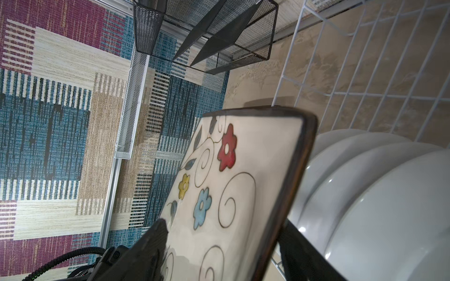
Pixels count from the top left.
So in this frame, is the gripper off to the right or the left of the round white plate at (396, 220)? -> Left.
in the image, relative to the square flowered plate at (227, 206), is the round white plate at (396, 220) left or right? -> Right.
Would the fingertips stop short of the square flowered plate at (227, 206) with the gripper advancing 3 cm? -> No.
